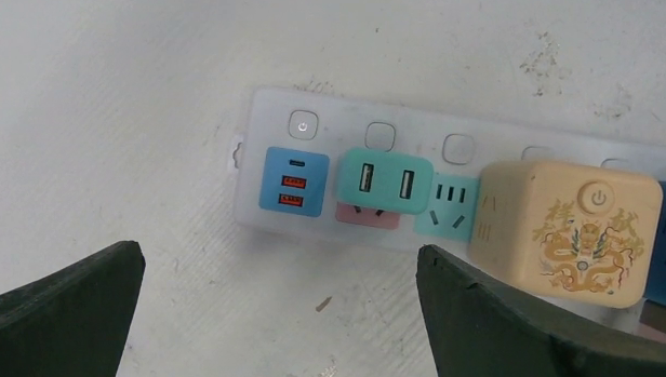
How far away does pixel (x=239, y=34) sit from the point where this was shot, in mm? I'd say 280 mm.
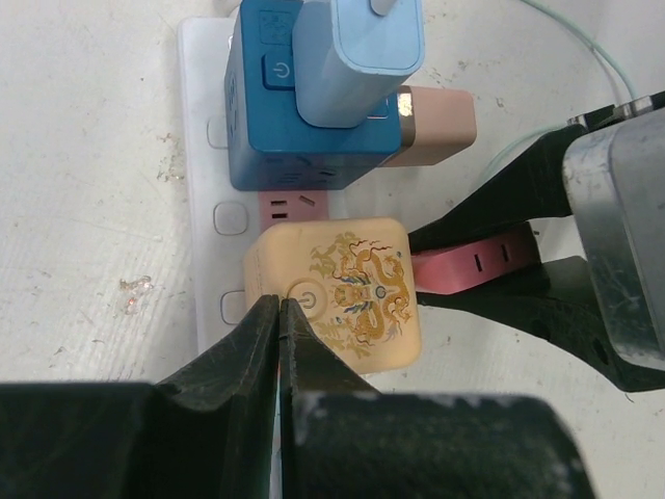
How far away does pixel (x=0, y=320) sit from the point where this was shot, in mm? I'd say 200 mm.
